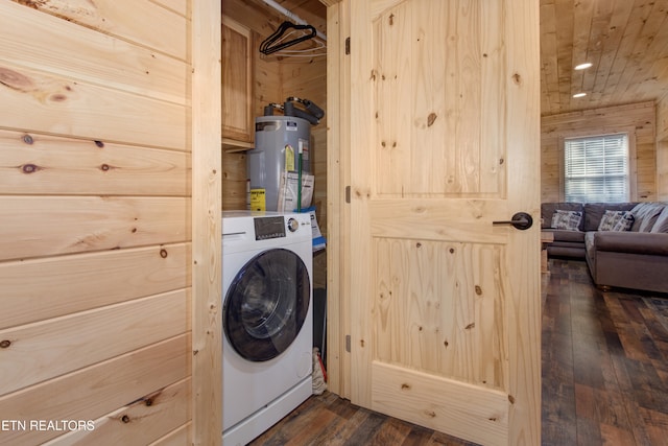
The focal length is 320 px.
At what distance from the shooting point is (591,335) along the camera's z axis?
2.41 m

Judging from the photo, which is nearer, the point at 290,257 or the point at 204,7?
the point at 204,7

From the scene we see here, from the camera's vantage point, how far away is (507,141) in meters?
1.31

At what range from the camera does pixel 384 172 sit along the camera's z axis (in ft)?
5.20

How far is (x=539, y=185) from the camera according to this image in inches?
49.5

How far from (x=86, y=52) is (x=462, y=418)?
188 centimetres

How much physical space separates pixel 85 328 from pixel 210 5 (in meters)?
1.13

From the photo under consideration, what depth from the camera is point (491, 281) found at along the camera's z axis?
1.36 m

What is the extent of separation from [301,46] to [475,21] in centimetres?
137

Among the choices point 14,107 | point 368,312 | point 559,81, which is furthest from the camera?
point 559,81

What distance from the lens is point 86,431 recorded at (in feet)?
2.99

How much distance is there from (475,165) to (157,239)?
126 centimetres

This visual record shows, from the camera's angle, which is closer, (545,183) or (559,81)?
(559,81)

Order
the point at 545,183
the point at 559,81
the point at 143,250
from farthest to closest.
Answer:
the point at 545,183 > the point at 559,81 > the point at 143,250

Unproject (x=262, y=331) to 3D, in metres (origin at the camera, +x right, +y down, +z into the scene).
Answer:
(-0.32, 0.49, 1.46)

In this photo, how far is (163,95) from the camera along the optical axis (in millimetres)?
1056

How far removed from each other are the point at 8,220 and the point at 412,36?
1599mm

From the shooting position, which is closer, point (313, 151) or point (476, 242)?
point (476, 242)

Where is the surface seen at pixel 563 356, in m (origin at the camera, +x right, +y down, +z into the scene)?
(1.49, 0.87, 2.11)

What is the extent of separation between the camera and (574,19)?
2.96 metres

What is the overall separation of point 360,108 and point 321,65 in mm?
971

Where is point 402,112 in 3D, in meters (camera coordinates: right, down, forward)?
(0.32, -0.52, 1.53)

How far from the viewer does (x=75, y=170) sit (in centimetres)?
88
